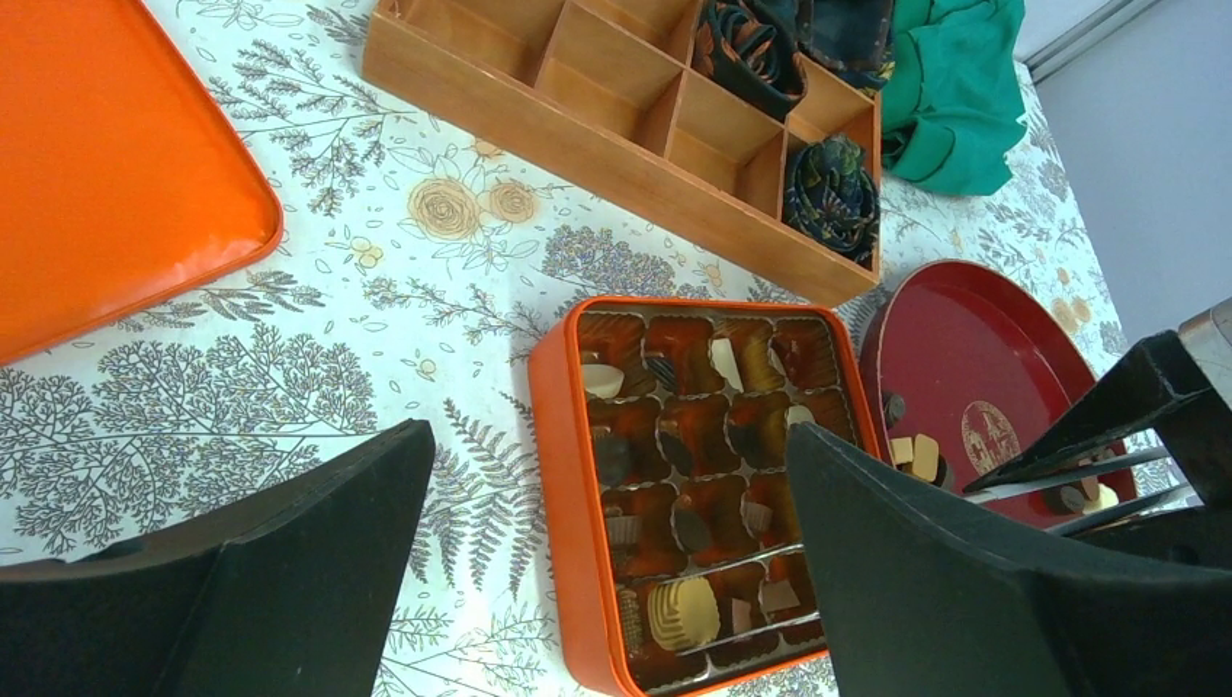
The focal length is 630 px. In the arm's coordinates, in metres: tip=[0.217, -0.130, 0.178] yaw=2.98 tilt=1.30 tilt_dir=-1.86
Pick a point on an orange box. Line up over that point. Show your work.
Orange box: at (677, 405)
Spot straight below the gripper: (453, 522)
Error right in the picture ~ 0.107 m
Error up in the picture ~ 0.065 m
Picture right, in the arm's axes = (cos(yaw), sin(yaw)) = (cos(2.98), sin(2.98)) = (-0.987, 0.161)
Picture up, in the arm's axes = (-sin(yaw), cos(yaw)) = (-0.161, -0.987)
Move = error right * picture right + error up * picture up = 0.107 * (-0.987, 0.161) + 0.065 * (-0.161, -0.987) = (-0.116, -0.047) m
New position = tip + move = (0.217, -0.130) + (-0.116, -0.047) = (0.101, -0.177) m
Distance to move = sqrt((-0.116)**2 + (-0.047)**2) = 0.125 m
Lined up already (within 0.02 m)? 0.125 >= 0.02, so no
